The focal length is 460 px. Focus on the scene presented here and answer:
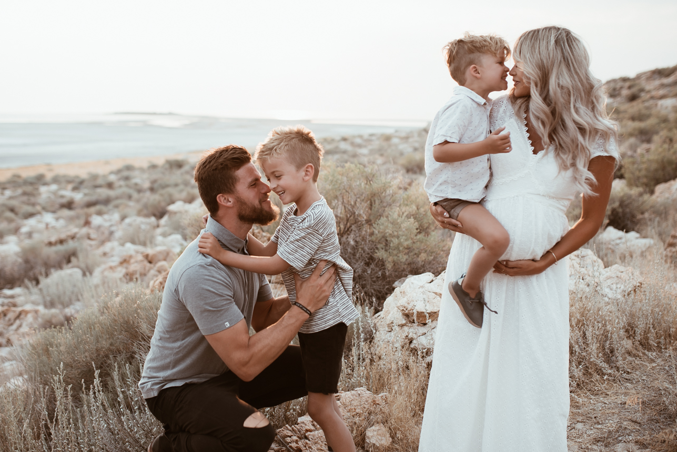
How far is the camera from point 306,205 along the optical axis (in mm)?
2495

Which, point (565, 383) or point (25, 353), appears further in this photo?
point (25, 353)

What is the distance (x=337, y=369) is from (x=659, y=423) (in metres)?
2.24

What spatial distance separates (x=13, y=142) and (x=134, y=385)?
5377cm

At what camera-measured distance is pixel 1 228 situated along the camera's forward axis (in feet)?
43.2

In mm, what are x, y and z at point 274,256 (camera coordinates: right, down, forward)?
(-335, 158, 2385)

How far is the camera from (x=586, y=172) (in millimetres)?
2071

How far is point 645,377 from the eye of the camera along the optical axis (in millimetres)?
3631

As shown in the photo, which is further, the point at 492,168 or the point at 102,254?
the point at 102,254

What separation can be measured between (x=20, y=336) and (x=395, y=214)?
521 centimetres

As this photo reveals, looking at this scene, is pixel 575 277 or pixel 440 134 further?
pixel 575 277

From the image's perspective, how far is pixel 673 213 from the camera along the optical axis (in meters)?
7.95

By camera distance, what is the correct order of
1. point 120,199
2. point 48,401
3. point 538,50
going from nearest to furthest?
point 538,50 → point 48,401 → point 120,199

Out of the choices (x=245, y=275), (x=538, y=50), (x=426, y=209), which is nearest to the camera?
(x=538, y=50)

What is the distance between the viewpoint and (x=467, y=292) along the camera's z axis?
231 centimetres

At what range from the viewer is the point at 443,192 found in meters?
2.39

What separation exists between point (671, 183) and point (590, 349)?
23.7 feet

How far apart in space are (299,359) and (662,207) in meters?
8.07

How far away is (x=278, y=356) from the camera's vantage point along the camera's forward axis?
249 cm

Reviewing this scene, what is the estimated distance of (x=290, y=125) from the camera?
99.8 inches

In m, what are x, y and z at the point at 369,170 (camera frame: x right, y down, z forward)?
(0.41, -0.75, 6.39)

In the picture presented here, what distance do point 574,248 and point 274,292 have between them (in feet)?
12.1

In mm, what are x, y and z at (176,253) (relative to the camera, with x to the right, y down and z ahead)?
(-2682, 458, 7515)
